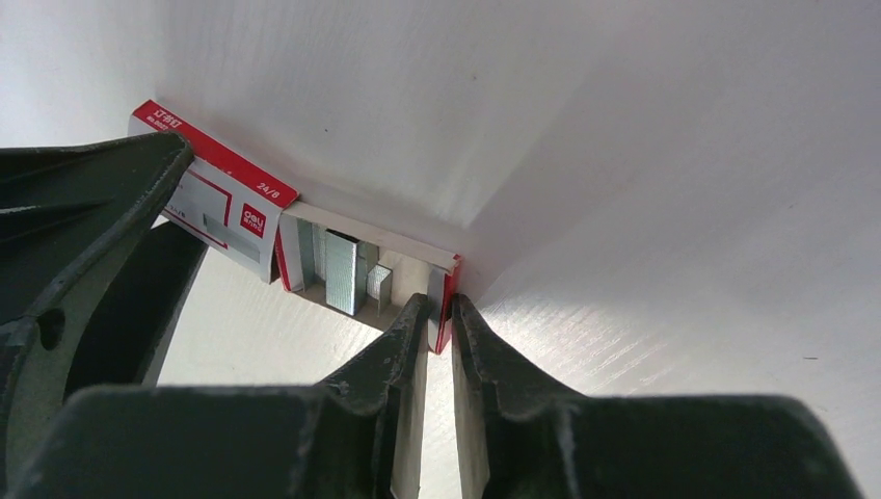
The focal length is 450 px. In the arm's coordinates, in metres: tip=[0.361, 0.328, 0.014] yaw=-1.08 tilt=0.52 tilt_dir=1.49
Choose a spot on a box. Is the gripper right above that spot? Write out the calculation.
Box: pixel (228, 203)
Going straight down, the gripper lands at: (443, 294)
Gap right in the picture: about -0.077 m
Gap up in the picture: about 0.023 m
Picture right, in the arm's axes = (cos(yaw), sin(yaw)) = (cos(-1.08), sin(-1.08)) = (0.471, -0.882)
Picture up, in the arm's axes = (-sin(yaw), cos(yaw)) = (0.882, 0.471)
Move = gap right * picture right + gap up * picture up = -0.077 * (0.471, -0.882) + 0.023 * (0.882, 0.471) = (-0.016, 0.079) m
Goal = tip + move = (0.361, 0.328) + (-0.016, 0.079) = (0.345, 0.407) m
Distance to move = sqrt((-0.016)^2 + 0.079^2) = 0.081 m
Lined up (within 0.02 m)? 0.081 >= 0.02, so no
